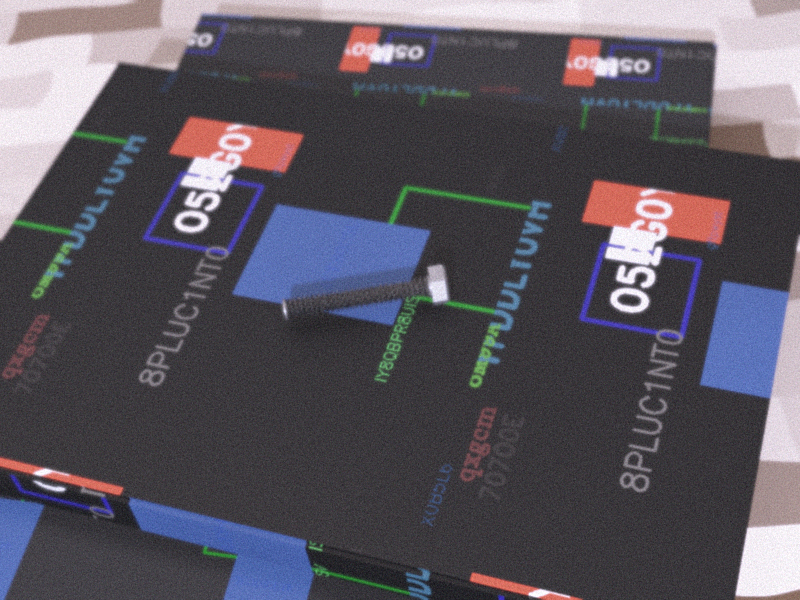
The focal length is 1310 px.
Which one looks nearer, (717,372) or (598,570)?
(598,570)

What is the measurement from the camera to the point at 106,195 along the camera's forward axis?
31.9 centimetres

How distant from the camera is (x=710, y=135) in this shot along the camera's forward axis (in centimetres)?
34.3

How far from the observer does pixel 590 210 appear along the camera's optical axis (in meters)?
0.30

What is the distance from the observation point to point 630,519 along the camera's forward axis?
249 mm

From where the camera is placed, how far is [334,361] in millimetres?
280

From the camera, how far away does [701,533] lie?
246 mm

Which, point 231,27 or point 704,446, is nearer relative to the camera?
point 704,446

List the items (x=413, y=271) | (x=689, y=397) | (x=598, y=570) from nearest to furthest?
(x=598, y=570)
(x=689, y=397)
(x=413, y=271)

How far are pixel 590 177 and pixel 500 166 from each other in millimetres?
22

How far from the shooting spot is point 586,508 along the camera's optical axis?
251 mm

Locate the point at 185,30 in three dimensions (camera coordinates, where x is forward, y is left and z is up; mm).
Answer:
(393, 64, 81)

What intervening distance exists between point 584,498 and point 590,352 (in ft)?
0.12

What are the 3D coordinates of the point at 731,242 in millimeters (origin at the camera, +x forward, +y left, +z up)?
(290, -73, 13)

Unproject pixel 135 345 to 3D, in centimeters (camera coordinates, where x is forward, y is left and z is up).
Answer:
(28.8, 5.8, -1.0)

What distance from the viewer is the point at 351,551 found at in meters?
0.25

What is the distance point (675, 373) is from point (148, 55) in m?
0.20

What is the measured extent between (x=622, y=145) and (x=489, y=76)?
5.3 cm

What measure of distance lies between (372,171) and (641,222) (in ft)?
0.21

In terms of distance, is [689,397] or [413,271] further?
[413,271]

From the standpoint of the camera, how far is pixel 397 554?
24.9cm

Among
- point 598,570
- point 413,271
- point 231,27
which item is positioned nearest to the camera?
point 598,570

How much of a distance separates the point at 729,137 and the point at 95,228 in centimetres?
16.3
